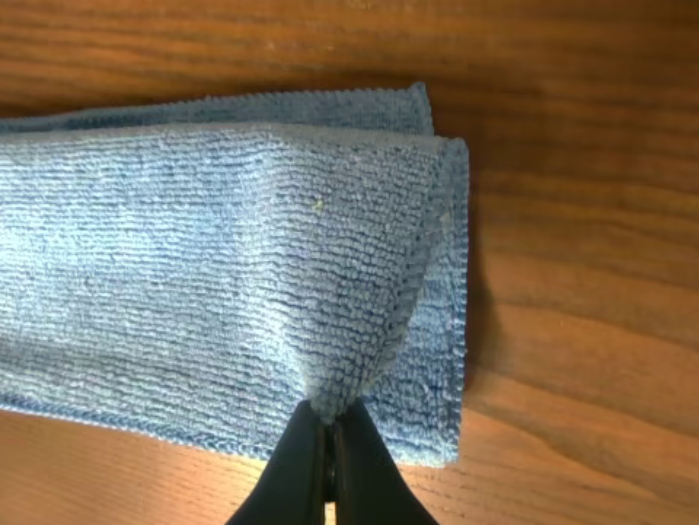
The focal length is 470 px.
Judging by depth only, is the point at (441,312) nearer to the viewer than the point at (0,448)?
Yes.
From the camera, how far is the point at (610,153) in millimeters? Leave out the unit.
126
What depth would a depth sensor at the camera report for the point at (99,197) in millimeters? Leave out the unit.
138
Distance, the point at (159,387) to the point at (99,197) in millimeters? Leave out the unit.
61
